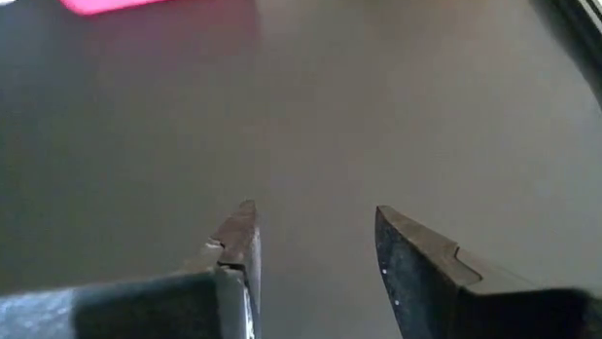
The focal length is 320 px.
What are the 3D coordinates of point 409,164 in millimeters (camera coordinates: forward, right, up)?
(247, 85, 4)

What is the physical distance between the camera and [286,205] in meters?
0.231

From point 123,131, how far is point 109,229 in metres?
0.078

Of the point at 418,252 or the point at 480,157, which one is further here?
the point at 480,157

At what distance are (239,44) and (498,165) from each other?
0.241 metres

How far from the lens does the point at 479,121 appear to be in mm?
264

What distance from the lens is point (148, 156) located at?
242mm

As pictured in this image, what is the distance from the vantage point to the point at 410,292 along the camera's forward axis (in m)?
0.077

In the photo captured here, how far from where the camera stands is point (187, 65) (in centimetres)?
27.7

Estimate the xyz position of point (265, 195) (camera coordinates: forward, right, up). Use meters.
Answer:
(0.233, -0.026, -0.019)

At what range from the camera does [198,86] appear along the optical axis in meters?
0.269

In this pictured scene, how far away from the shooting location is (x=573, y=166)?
0.823 feet

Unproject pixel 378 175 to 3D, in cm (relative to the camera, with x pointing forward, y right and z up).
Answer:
(24.2, 5.9, -0.5)

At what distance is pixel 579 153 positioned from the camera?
255 mm

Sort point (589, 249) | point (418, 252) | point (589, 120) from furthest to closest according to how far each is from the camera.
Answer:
point (589, 120) → point (589, 249) → point (418, 252)

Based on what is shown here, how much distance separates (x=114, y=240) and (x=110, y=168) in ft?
0.183

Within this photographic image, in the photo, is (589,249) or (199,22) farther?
(199,22)

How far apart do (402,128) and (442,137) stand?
33 mm

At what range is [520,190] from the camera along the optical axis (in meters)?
0.241

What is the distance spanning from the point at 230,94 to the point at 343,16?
13.7 cm

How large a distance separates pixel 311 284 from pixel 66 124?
0.229 meters

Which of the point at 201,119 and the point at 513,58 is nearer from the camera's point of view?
the point at 201,119

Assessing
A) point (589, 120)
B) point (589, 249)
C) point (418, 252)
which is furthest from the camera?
point (589, 120)
